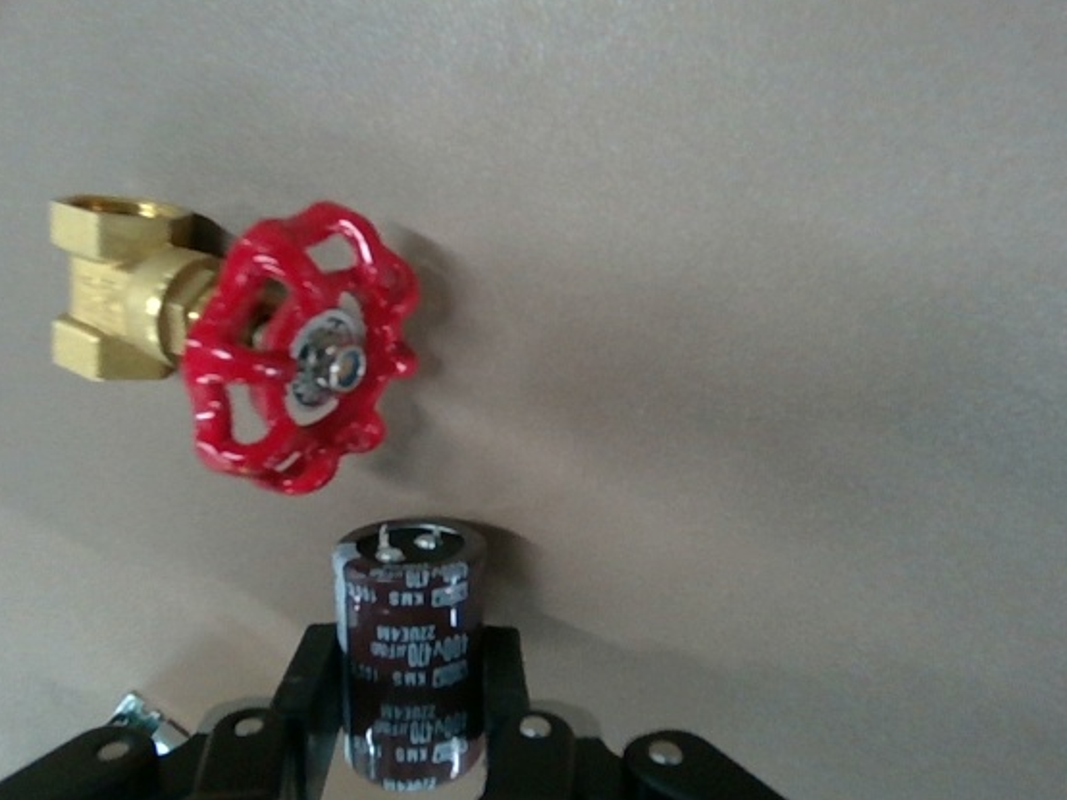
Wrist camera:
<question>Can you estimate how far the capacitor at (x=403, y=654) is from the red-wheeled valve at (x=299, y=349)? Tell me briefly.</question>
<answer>Looks like 59 mm.</answer>
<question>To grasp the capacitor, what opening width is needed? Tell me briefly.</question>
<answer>27 mm, roughly.</answer>
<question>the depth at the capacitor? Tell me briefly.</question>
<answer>Around 139 mm.</answer>
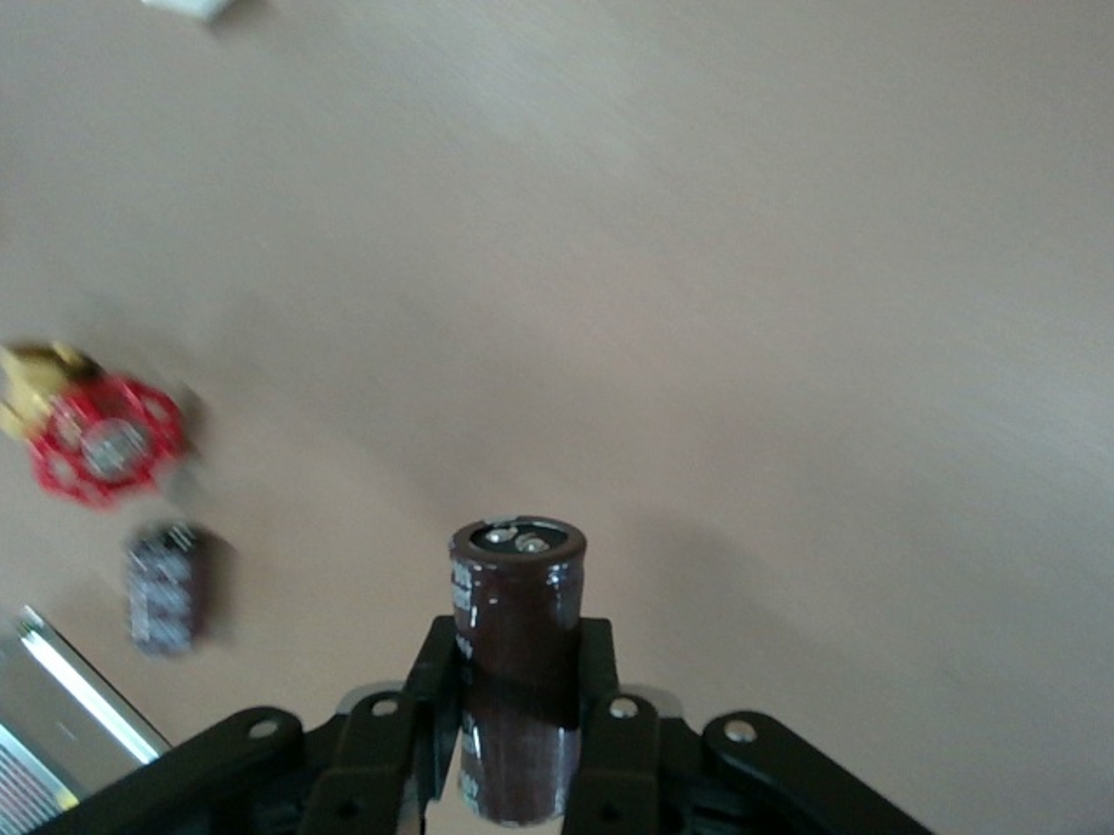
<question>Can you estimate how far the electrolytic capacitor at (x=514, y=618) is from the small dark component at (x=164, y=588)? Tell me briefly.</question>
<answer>Looks like 198 mm.</answer>
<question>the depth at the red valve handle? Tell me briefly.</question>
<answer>Around 242 mm.</answer>
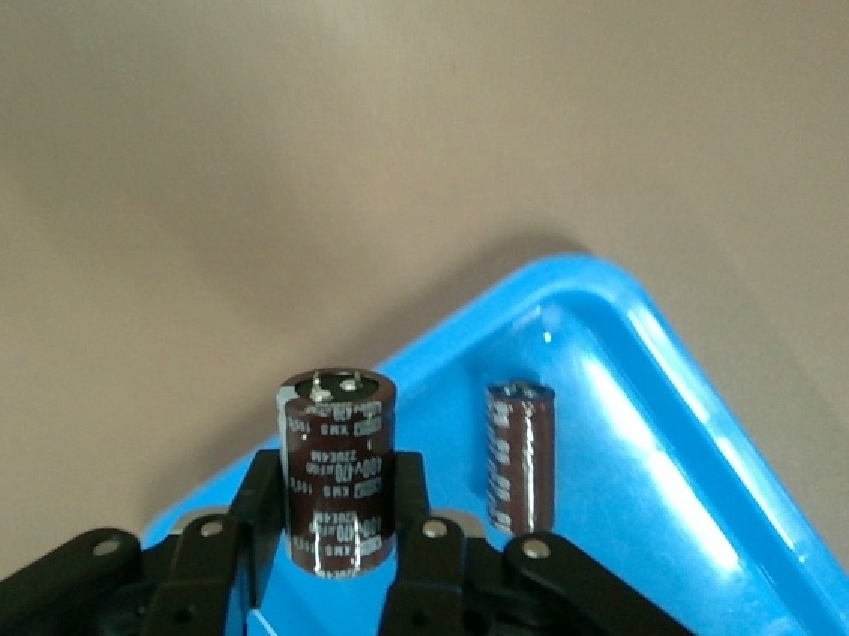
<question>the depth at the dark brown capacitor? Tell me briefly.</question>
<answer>Around 138 mm.</answer>
